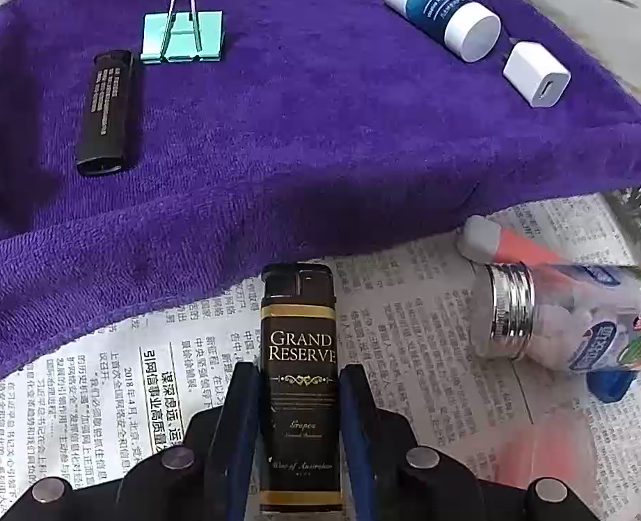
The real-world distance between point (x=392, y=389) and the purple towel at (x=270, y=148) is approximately 4.1 inches.
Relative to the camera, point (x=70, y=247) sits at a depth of 4.0 inches.
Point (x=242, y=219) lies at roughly 4.7 inches from the camera.
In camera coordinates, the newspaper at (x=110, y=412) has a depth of 4.5 inches.
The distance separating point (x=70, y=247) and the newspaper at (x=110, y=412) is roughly 2.0 inches.
